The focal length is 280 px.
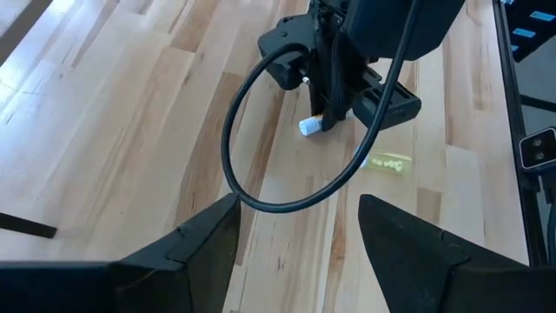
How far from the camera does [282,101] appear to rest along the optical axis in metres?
0.363

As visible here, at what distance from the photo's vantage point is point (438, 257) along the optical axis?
0.062m

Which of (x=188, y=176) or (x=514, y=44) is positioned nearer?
(x=188, y=176)

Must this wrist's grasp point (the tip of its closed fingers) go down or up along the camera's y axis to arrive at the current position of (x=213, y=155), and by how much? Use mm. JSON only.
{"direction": "up", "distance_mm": 23}

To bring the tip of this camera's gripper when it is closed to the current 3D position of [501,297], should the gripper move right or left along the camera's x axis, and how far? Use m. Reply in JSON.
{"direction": "right", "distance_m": 0.027}

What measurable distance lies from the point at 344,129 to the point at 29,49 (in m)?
0.414

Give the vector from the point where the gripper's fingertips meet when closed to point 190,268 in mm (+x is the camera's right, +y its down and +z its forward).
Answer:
(-29, 4, -50)

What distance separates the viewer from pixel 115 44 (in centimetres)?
37.2

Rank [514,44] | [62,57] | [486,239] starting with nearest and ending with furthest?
[486,239], [62,57], [514,44]

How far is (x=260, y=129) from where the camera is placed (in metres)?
0.344

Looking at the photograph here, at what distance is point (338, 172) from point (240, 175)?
11.4 cm

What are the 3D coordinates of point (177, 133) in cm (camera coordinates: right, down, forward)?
(-12.0, -3.0, 33.1)

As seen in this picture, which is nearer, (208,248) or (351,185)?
(208,248)

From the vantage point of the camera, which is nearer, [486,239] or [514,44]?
[486,239]

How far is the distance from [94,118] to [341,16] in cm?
29.5

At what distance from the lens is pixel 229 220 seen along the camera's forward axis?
0.086m

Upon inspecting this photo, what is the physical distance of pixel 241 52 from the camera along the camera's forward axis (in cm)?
38.8

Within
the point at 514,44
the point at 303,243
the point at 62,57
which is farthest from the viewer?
the point at 514,44

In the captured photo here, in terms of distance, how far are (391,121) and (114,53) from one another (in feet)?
1.161

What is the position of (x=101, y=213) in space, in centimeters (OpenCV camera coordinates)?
(-18.4, 5.6, 28.7)

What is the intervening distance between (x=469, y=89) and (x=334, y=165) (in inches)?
9.67

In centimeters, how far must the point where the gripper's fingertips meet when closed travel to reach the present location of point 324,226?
20.7

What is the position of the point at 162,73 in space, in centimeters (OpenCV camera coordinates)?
(-15.1, -11.0, 36.1)

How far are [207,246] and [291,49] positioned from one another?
211 mm

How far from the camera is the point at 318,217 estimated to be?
0.309 meters

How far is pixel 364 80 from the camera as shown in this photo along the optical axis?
23.2cm

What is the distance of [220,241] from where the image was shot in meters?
0.078
